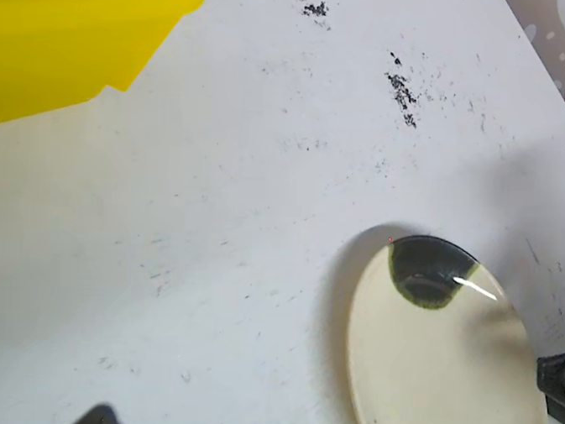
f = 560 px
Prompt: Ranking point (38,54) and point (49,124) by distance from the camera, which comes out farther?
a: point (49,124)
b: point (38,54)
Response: a

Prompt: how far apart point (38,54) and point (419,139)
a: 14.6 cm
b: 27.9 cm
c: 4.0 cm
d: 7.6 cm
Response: b

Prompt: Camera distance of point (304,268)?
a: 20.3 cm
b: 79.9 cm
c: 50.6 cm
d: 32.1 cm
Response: d

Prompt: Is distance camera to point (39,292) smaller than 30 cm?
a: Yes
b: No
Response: a

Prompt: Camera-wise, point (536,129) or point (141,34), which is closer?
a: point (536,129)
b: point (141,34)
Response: b

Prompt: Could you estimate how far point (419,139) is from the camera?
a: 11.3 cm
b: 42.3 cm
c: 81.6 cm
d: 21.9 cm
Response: b

